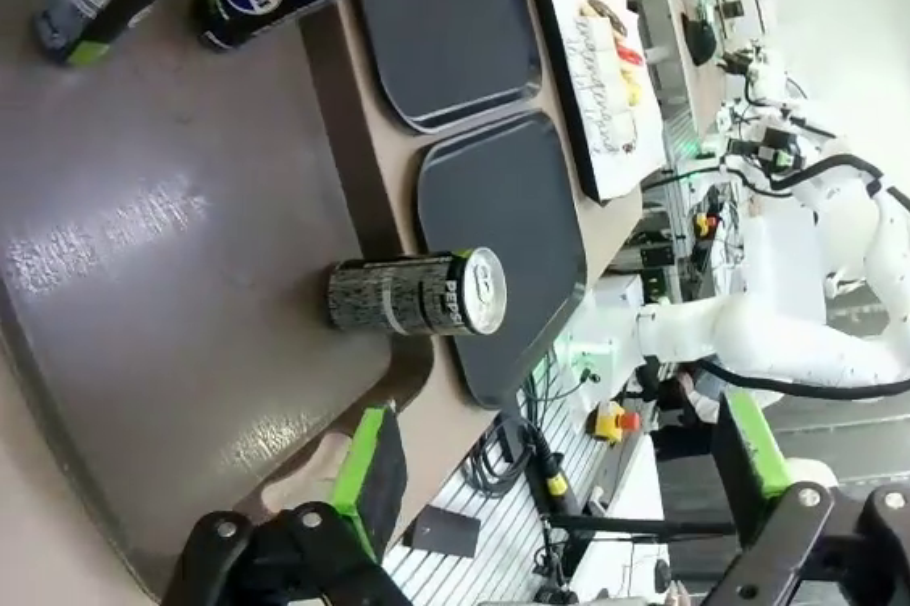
Check whether the width of the silver-topped can @ x=449, y=292 is under 1.9 centimeters. Reply YES or NO. Answer: NO
how big is the silver-topped can @ x=449, y=292 lengthwise
Measure in centimetres. Answer: 11.8
I'm wondering how far the silver-topped can @ x=449, y=292 is from the brown tray @ x=178, y=218. Measure in centimetres. Answer: 16.2
